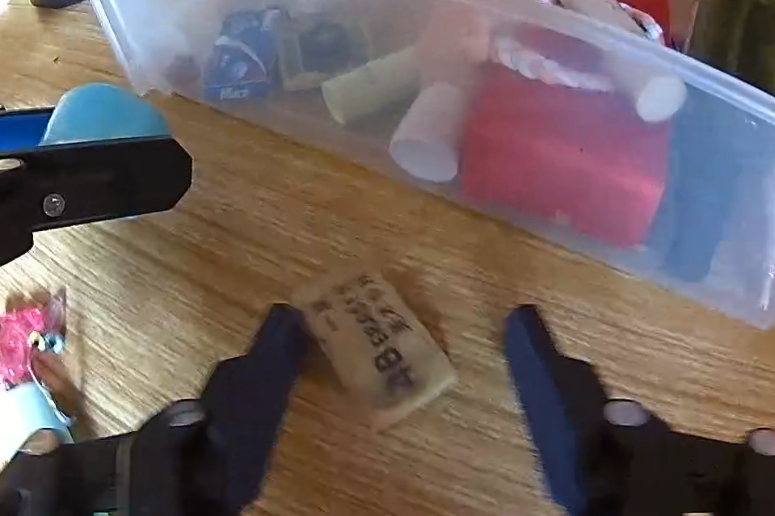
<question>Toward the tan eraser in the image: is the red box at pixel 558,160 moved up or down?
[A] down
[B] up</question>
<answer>[A] down</answer>
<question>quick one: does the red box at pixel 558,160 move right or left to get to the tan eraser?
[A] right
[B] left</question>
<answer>[B] left</answer>
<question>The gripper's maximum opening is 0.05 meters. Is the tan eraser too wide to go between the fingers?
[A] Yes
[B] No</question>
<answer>[B] No</answer>
